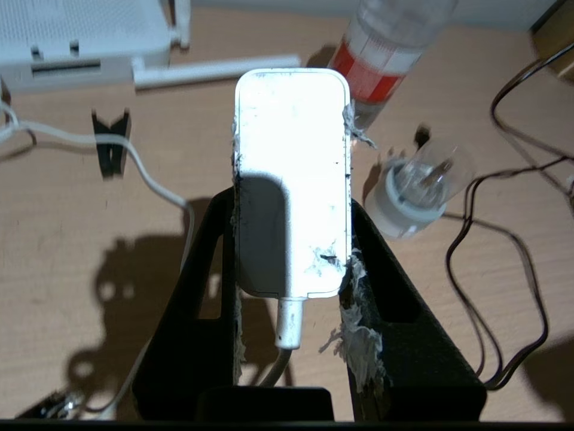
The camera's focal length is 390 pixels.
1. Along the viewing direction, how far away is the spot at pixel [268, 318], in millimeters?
That's 318 millimeters.
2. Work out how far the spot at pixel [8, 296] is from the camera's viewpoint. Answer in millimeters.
286 millimeters or so.
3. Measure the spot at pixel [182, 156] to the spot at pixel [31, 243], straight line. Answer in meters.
The distance is about 0.16 meters.
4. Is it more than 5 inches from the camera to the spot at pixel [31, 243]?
Yes
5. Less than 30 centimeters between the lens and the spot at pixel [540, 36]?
No
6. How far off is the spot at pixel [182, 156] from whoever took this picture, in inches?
Close to 15 inches.
